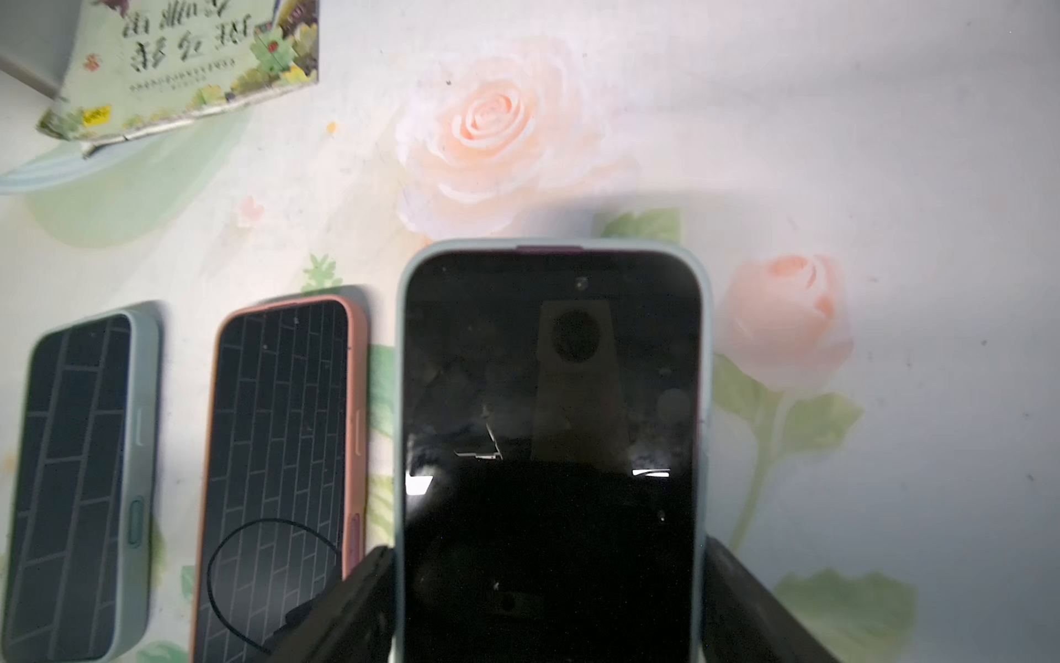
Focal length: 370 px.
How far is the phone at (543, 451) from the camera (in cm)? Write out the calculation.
Real size ~ 6.9 cm
Edges: (395, 451), (705, 451)
Size in pixels = 705 - 395 = 310 px
Distance from the camera = focal length * real size / size in pixels = 370 * 6.9 / 310 = 8.2 cm
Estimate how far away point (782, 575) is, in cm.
12.4
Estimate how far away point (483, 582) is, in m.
0.083
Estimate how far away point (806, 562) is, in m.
0.123
